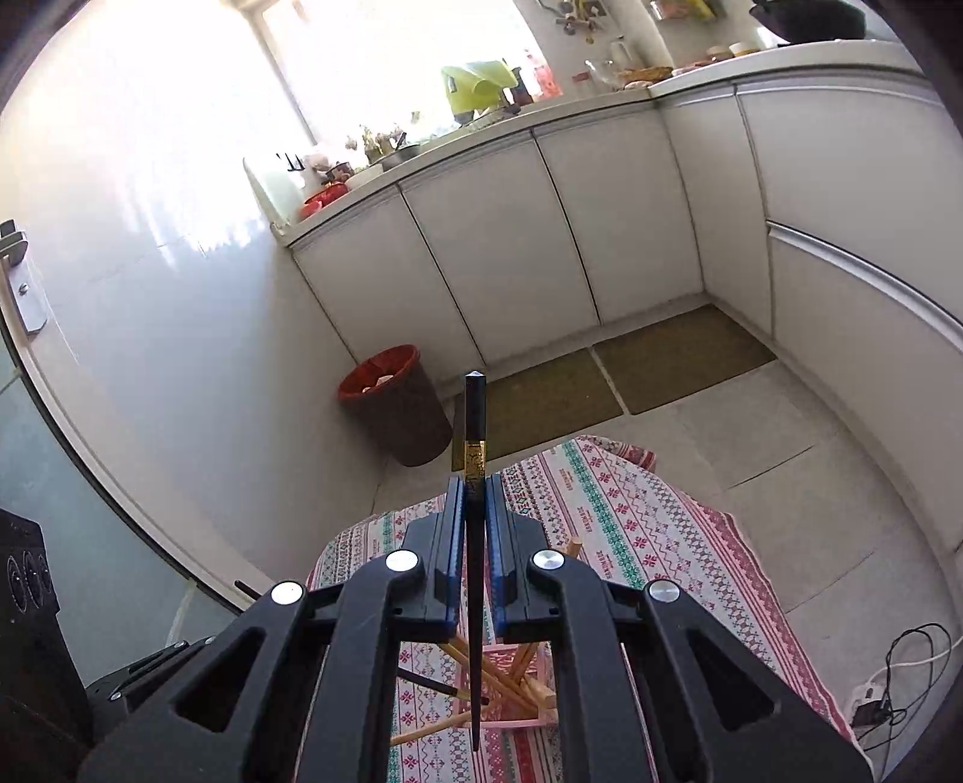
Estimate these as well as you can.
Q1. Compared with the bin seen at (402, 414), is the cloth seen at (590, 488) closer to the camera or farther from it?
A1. closer

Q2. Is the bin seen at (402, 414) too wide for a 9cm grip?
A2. Yes

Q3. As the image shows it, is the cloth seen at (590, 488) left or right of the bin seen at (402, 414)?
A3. right

